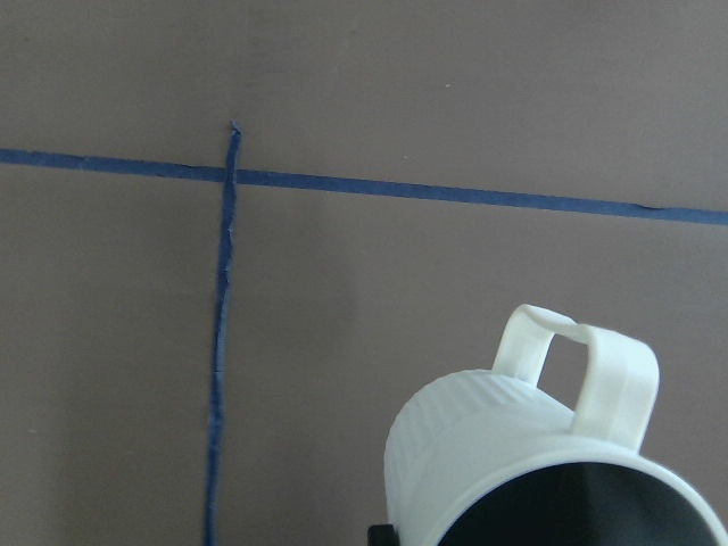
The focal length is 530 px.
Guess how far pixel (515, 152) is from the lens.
Estimated at 378mm.

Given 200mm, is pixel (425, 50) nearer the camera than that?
Nope.

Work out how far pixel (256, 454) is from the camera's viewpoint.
Depth: 349mm.

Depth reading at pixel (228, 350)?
Estimated at 353mm.

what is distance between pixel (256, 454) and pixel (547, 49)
Best guess: 351mm.

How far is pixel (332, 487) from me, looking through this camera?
I'd say 351mm.

